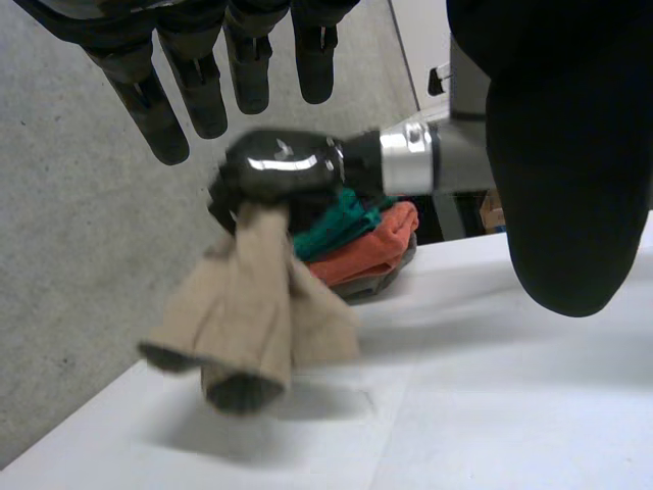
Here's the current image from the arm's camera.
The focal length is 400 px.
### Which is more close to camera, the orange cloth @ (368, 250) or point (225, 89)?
the orange cloth @ (368, 250)

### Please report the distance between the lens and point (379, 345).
50.5 cm

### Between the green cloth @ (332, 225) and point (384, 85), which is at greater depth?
point (384, 85)

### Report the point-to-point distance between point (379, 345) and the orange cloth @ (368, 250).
14.6 cm

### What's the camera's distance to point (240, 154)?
35.9 cm

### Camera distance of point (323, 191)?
36.0 cm

